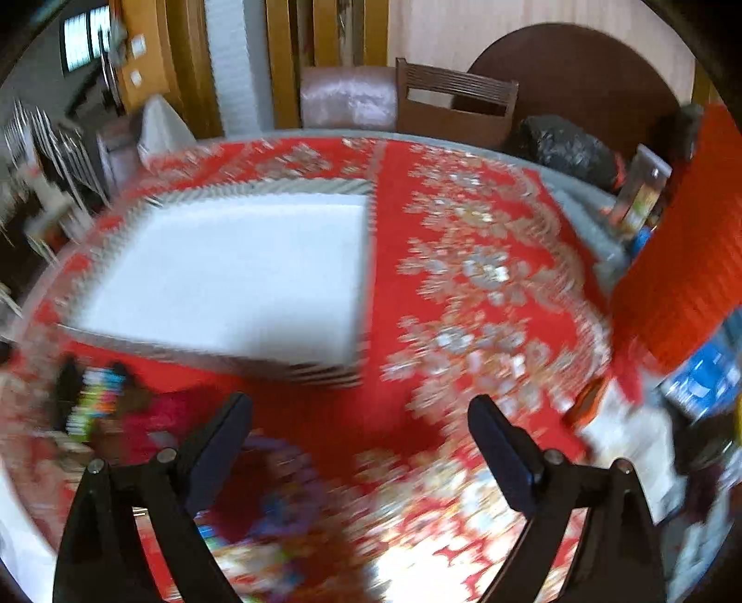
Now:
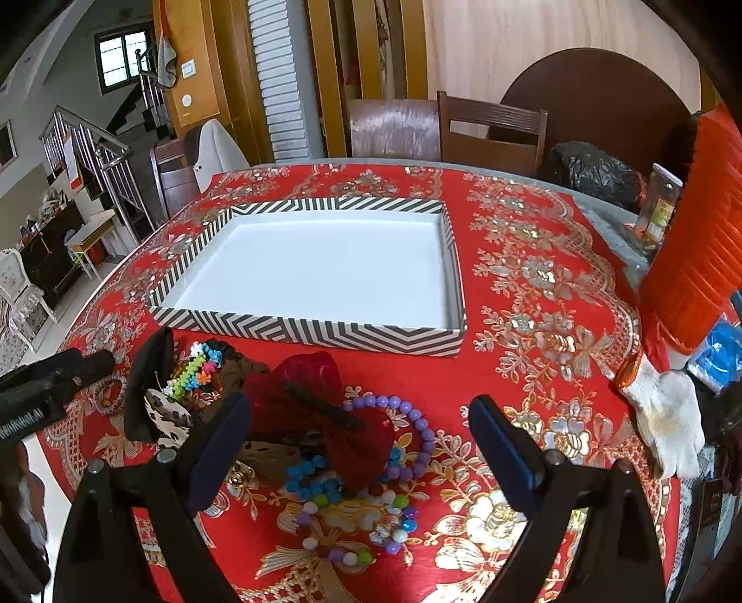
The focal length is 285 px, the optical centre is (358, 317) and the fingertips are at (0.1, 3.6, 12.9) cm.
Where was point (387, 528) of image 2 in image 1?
[279, 576]
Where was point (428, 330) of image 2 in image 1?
[311, 365]
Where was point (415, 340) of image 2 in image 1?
[298, 374]
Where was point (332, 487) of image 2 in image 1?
[216, 533]
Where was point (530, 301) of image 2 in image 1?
[469, 308]
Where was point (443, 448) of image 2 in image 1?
[332, 502]
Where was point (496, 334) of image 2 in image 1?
[415, 356]
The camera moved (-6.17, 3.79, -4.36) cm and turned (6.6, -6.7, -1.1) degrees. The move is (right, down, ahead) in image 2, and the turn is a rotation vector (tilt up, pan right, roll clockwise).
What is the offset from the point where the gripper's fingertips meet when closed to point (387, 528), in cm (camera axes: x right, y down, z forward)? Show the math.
Match in image 1: (279, 576)
Lens distortion: too large to triangulate
Depth by eye ≈ 14.5 cm
Right of the camera ≈ 1.9 cm
Down from the camera ≈ 13.6 cm
From the fingertips = (right, down, depth) − fingertips = (1.9, 13.6, 14.5) − (0.1, 3.6, 12.9) = (1.8, 10.0, 1.6) cm
Between the fingers? no
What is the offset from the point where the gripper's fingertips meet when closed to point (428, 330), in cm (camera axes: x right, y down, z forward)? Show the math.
Match in image 1: (311, 365)
Lens distortion: small
Without the rotation = (311, 365) rotated by (-6.6, 6.7, 1.1) degrees = (343, 398)
Disparity in x = 343 − 428 = -85 px
Pixels from centre = 343 − 358 = -15 px
Depth = (focal length × move right − pixels from centre × move ahead) ÷ disparity = (285 × (-6.17) − (-15) × (-4.36)) ÷ (-85) = (-1758.45 − 65.4) ÷ (-85) = -1823.85 ÷ (-85) = 21.5 cm
Right of the camera = (x − centre x) × depth ÷ focal length = (428 − 358) × 21.5 ÷ 285 = 5.3 cm
Down from the camera = (y − centre y) × depth ÷ focal length = (330 − 317) × 21.5 ÷ 285 = 1.0 cm
From the fingertips = (right, down, depth) − fingertips = (5.3, 1.0, 21.5) − (0.1, 3.6, 12.9) = (5.2, -2.6, 8.6) cm
Between the fingers? no
